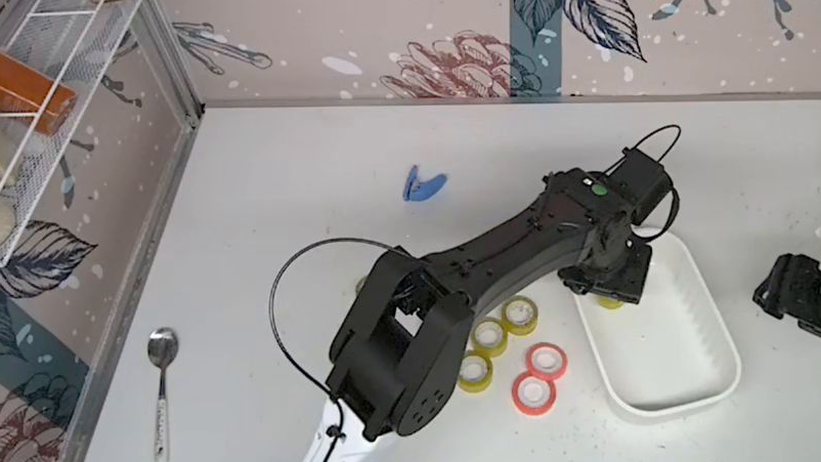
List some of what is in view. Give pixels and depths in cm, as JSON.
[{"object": "blue tape cutter", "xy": [417, 190], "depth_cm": 109.5}, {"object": "white wire shelf", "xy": [11, 149], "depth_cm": 68.5}, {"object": "orange sauce bottle", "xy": [24, 95], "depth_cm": 72.6}, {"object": "white storage box", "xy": [673, 349], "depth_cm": 94.1}, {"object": "metal spoon", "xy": [163, 341], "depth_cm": 94.3}]
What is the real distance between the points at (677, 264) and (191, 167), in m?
0.753
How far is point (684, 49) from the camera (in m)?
1.221
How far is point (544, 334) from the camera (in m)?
0.956
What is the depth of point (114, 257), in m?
1.085
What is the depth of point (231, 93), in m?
1.253
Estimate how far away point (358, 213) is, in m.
1.079
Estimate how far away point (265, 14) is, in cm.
114.3
